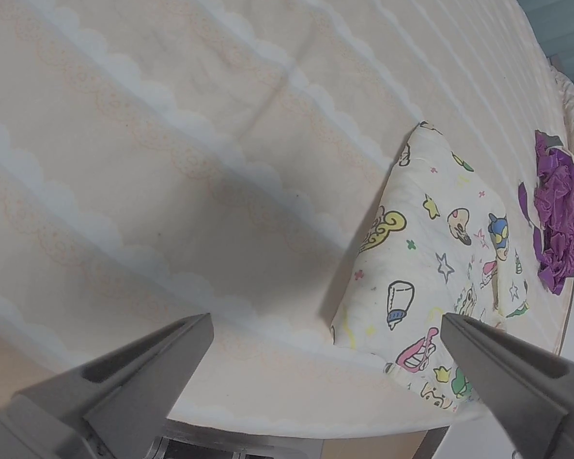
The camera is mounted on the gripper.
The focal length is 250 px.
Find the distance between pixel x=297, y=27 and the camera. I need it in centimetres. A rough figure will do. Answer in JSON. Answer: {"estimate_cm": 16}
What distance is pixel x=259, y=307 from the camera at? I need it in centimetres. A rough figure will do. Answer in JSON. Answer: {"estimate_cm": 16}
What's the camera depth reading for pixel x=141, y=273? I need it in centimetres. A rough figure will do. Answer in JSON. Answer: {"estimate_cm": 13}
Which is farther from the spot the photo was taken from, pixel x=420, y=406 or pixel x=429, y=133? Answer in JSON. Answer: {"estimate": "pixel x=420, y=406"}
